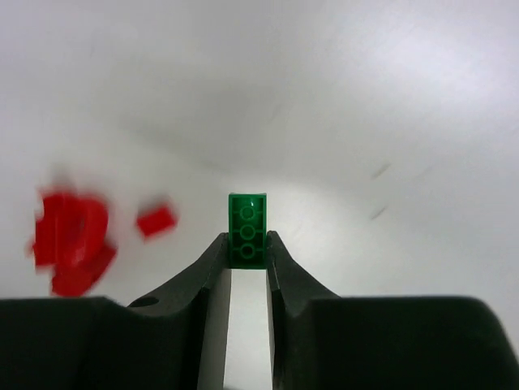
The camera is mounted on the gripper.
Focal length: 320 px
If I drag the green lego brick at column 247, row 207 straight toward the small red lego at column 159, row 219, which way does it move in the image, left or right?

Left.

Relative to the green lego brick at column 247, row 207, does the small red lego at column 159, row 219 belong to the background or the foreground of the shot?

The background.

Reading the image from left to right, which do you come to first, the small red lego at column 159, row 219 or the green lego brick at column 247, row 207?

The small red lego.

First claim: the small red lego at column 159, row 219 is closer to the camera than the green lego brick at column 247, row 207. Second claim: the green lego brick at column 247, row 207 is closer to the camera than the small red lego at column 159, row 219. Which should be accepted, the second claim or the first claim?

The second claim.

